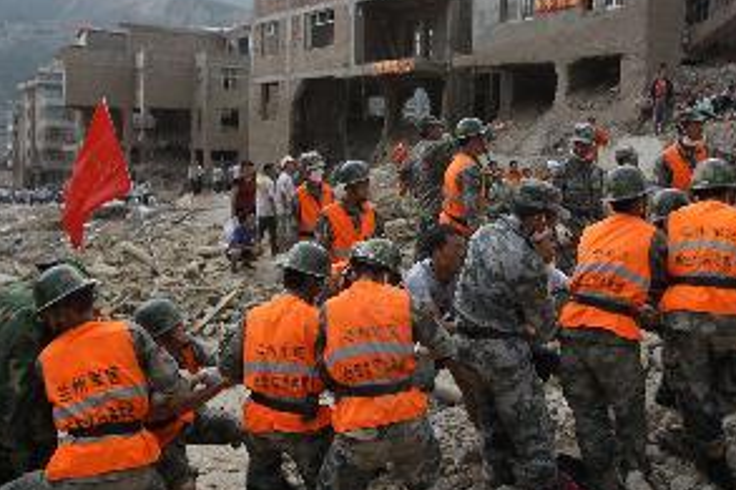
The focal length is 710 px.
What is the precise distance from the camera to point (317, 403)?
3.98 meters

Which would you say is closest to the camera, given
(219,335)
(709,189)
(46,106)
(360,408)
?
(360,408)

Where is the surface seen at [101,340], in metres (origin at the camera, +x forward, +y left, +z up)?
(3.60, 1.30, -0.45)

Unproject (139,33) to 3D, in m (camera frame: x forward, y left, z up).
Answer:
(41.44, 13.41, 12.52)

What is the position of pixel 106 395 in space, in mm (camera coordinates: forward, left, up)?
(3536, 1241, -706)

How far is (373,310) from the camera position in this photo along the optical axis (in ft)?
12.1

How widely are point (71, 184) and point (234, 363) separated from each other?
3008mm

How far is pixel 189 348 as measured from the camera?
485cm

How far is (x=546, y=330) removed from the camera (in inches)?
165

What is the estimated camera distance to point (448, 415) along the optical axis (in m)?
5.80

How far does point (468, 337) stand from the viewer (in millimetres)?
4245

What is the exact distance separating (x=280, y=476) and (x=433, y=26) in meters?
23.9

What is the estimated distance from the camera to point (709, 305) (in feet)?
13.4

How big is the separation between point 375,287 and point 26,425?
2113 mm

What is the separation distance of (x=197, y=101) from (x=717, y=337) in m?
39.3

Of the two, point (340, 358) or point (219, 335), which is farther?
point (219, 335)

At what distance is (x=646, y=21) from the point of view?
17566 millimetres

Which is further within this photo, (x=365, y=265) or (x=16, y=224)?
(x=16, y=224)

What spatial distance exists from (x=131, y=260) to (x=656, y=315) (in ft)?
37.3

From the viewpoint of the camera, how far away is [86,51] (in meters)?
38.4

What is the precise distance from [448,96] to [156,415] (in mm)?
21659

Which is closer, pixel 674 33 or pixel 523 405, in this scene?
pixel 523 405

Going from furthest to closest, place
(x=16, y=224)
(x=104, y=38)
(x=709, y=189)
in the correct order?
1. (x=104, y=38)
2. (x=16, y=224)
3. (x=709, y=189)
